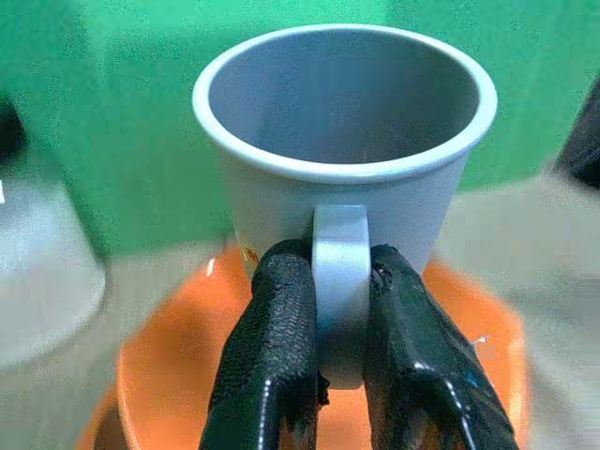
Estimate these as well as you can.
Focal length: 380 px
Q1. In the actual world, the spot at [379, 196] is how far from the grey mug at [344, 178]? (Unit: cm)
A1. 1.0 cm

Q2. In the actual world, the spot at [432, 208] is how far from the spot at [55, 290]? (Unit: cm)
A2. 23.4 cm

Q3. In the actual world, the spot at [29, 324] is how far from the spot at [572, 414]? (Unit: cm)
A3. 33.3 cm

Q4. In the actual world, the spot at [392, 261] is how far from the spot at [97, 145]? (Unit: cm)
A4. 25.4 cm

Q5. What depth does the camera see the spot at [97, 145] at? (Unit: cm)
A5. 26.4 cm

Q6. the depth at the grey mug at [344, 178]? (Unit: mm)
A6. 77 mm

